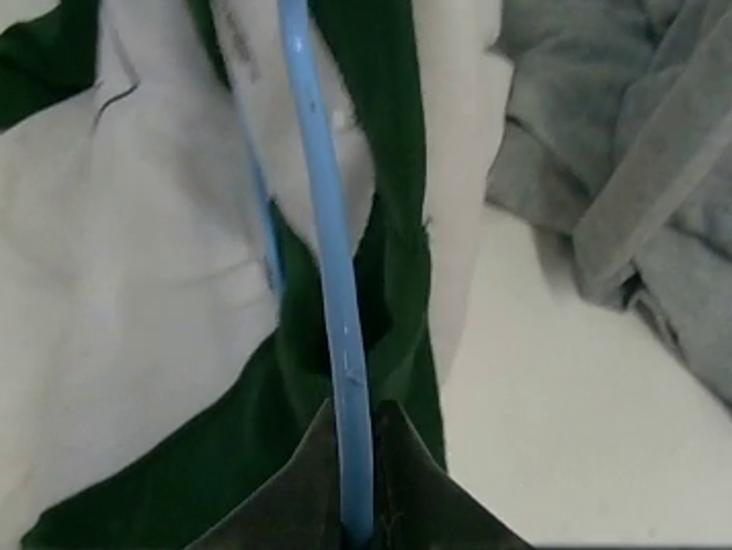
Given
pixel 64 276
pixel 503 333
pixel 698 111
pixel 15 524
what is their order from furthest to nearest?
pixel 503 333, pixel 64 276, pixel 15 524, pixel 698 111

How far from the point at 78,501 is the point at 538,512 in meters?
0.17

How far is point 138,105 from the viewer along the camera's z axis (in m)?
0.28

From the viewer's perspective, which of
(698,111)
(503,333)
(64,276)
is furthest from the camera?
(503,333)

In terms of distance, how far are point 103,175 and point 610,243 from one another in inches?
7.30

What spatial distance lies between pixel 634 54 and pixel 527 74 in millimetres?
52

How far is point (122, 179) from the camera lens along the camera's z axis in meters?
0.28

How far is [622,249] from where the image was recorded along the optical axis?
29.9cm

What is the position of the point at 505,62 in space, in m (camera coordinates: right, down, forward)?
(0.063, -0.096, 0.367)

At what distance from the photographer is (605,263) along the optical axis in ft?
1.01

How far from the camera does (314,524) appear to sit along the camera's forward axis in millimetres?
89

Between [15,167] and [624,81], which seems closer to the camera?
[15,167]

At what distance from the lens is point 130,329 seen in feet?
0.90

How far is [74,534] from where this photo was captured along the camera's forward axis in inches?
9.93

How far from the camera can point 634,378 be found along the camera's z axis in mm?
339

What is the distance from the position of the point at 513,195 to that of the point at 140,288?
16.7 centimetres

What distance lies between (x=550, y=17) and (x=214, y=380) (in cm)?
22.9

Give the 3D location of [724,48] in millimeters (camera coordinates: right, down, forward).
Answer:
(101, -64, 227)

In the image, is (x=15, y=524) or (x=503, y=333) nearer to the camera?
(x=15, y=524)

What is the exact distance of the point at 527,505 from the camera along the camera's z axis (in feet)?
1.04

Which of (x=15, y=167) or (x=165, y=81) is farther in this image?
(x=15, y=167)

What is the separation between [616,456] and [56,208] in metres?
0.25

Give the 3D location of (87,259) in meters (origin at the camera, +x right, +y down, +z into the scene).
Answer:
(-0.099, -0.005, 0.285)
